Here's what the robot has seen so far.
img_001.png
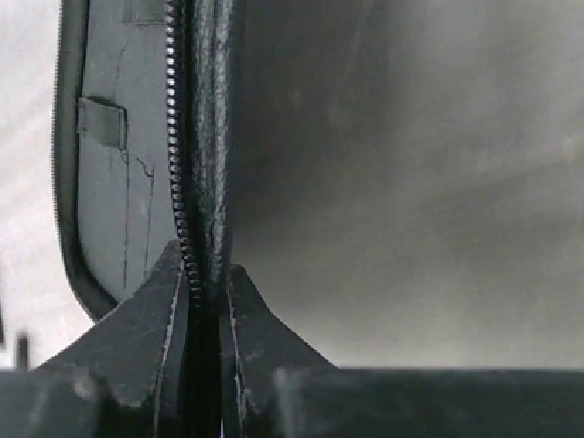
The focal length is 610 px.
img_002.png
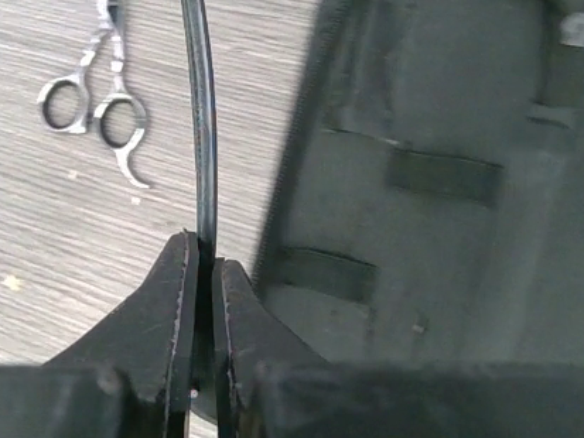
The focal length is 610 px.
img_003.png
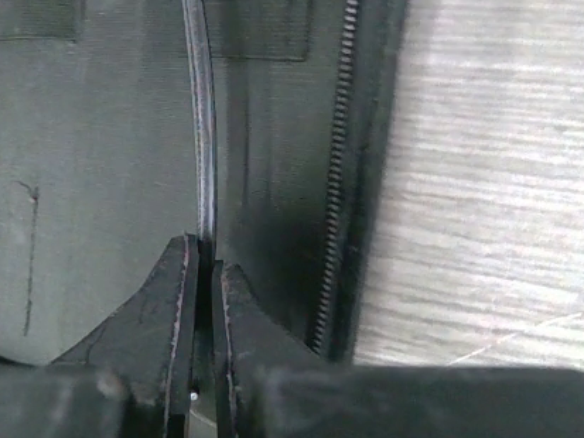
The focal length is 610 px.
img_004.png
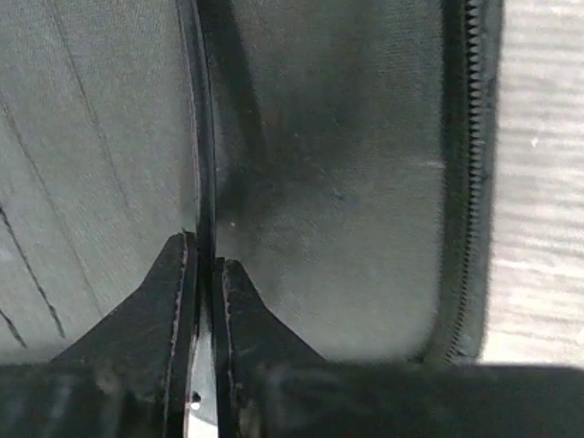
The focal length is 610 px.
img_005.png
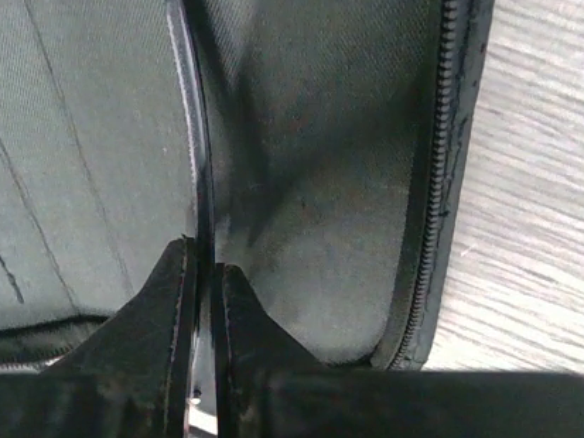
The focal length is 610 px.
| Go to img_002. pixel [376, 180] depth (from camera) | 10 inches |
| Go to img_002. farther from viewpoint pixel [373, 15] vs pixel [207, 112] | Pixel [373, 15] |
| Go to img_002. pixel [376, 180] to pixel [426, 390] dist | 9 inches |
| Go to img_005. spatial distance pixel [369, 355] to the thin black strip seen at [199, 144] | 3 inches |
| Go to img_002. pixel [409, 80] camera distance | 10 inches |
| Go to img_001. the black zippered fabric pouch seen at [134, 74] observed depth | 8 inches |
